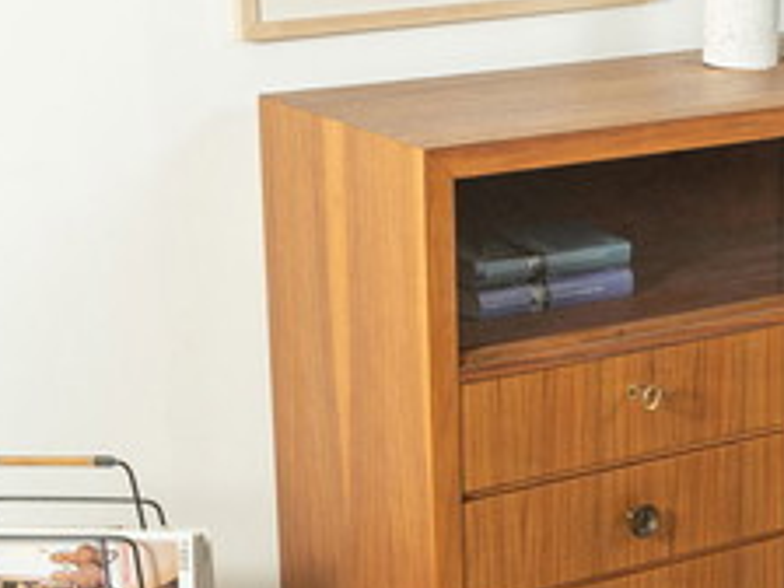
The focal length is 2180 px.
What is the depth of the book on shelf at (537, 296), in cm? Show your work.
Edge pixels: (461, 308), (635, 281)
Physical size ~ 20.9 cm
Size in pixels = sqrt((635 - 461)**2 + (308 - 281)**2) = 176 px
Depth = focal length * physical size / size in pixels = 2180 * 20.9 / 176 = 258.9 cm
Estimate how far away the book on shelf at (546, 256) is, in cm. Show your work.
Edge pixels: (459, 257), (632, 255)
Physical size ~ 20.5 cm
Size in pixels = sqrt((632 - 459)**2 + (257 - 255)**2) = 173 px
Depth = focal length * physical size / size in pixels = 2180 * 20.5 / 173 = 258.3 cm
